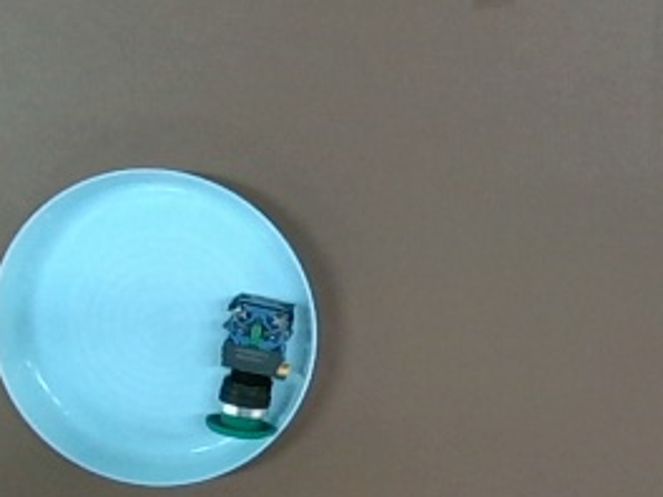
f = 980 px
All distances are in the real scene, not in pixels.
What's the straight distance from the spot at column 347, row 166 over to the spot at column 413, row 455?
18 centimeters
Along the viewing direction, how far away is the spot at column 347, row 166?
57 centimeters
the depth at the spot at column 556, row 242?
56 centimeters
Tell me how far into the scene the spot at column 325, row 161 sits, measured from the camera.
57 centimeters
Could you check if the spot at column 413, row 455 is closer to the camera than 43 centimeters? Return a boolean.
false
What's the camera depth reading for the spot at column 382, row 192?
57 centimeters
